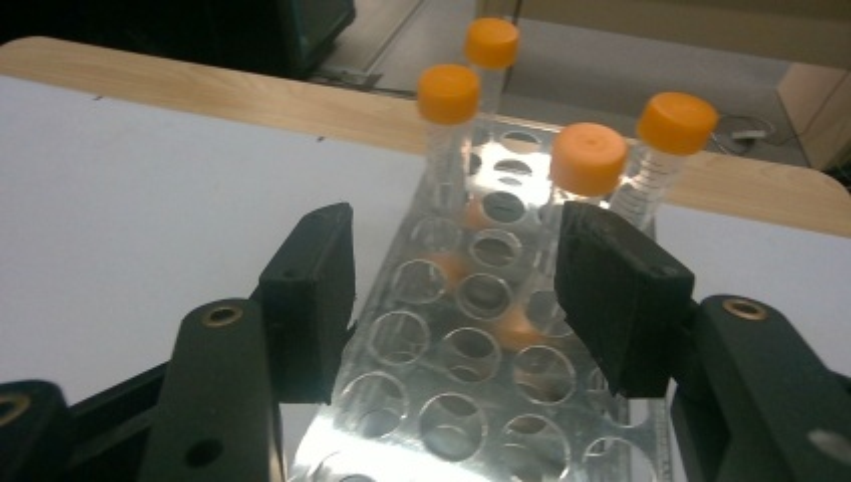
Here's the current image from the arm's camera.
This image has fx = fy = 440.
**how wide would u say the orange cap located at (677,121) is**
I'd put it at 2.0 centimetres.

